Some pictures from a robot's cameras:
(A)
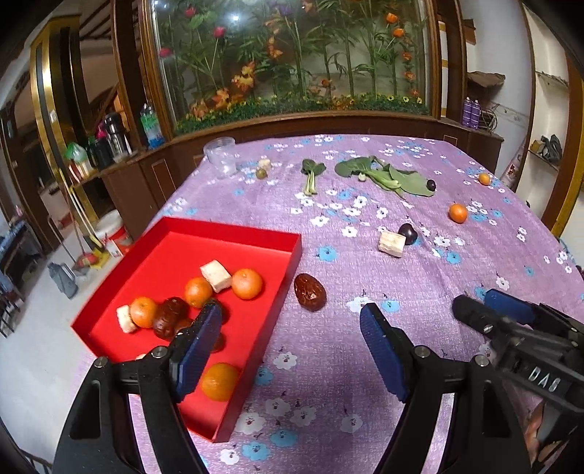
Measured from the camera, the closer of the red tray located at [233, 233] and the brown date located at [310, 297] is the brown date.
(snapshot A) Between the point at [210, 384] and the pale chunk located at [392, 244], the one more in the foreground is the point at [210, 384].
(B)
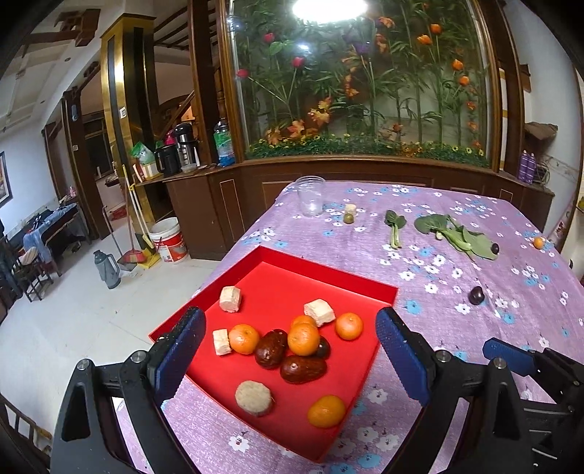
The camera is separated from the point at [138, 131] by 1475 millimetres.
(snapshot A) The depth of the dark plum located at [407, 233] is 270 millimetres.
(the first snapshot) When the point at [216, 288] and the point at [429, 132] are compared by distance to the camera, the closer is the point at [216, 288].
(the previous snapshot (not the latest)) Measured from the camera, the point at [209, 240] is 321 millimetres away.
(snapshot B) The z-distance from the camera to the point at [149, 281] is 1618 millimetres.
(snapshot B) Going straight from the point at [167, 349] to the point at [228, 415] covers 175 millimetres.
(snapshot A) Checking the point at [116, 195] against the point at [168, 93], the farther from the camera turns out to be the point at [116, 195].
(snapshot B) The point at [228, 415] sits 179 millimetres from the camera.
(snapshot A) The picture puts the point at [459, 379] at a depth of 51 millimetres.
